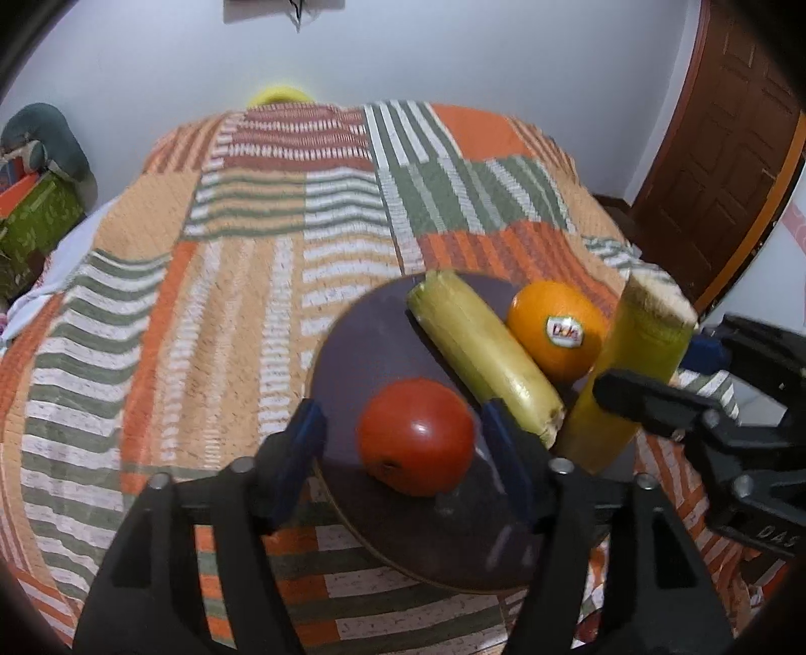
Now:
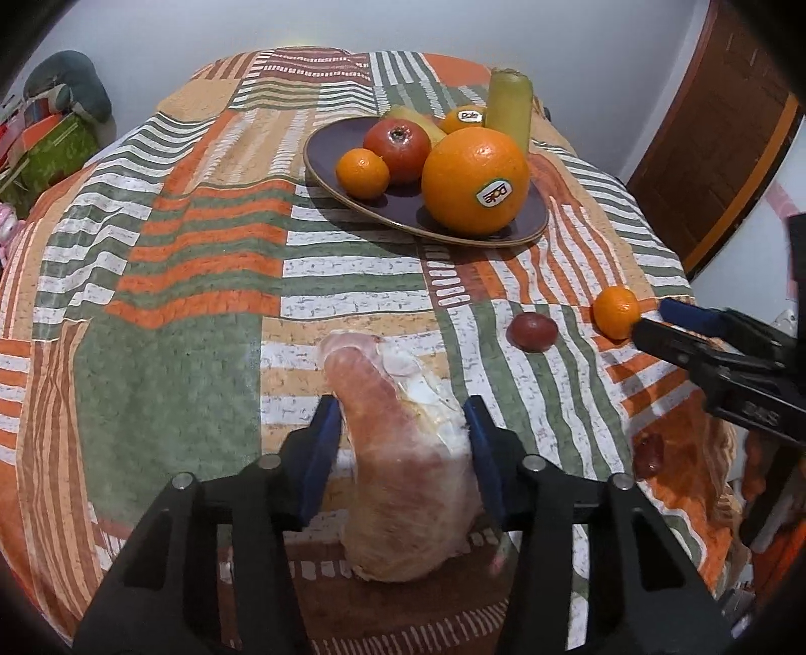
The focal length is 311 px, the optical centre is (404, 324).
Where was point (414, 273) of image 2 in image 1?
[485, 606]
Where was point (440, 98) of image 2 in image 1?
[469, 190]
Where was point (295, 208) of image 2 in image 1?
[320, 532]
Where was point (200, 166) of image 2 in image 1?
[157, 411]
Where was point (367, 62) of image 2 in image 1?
[363, 124]
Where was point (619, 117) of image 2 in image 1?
[623, 135]
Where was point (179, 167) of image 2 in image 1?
[131, 409]
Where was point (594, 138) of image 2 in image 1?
[599, 161]
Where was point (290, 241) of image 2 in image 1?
[332, 591]
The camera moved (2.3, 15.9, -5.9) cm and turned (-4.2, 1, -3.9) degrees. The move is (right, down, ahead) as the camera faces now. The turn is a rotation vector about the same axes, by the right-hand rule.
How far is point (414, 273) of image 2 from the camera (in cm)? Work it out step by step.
Same point in image 1: (485, 606)
Lens distortion: too large to triangulate
Estimated depth ≈ 16.8 cm
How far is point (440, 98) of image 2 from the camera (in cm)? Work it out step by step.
Same point in image 1: (469, 190)
Lens distortion: too large to triangulate
Estimated depth ≈ 34.8 cm
